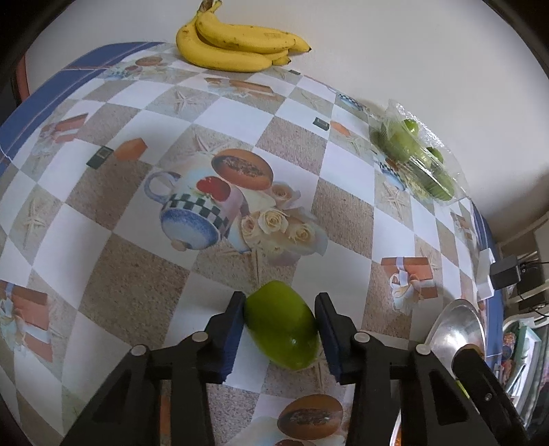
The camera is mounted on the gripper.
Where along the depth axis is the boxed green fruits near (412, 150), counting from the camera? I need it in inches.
I'd say 9 inches.
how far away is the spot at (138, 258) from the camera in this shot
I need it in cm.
It's about 12 centimeters away.
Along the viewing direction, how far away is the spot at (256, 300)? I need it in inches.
The spot at (256, 300) sits about 4 inches away.
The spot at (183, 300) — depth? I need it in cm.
Close to 12 centimeters.
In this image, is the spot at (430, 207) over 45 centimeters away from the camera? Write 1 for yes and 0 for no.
0
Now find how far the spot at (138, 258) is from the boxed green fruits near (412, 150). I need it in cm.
approx 33 centimeters
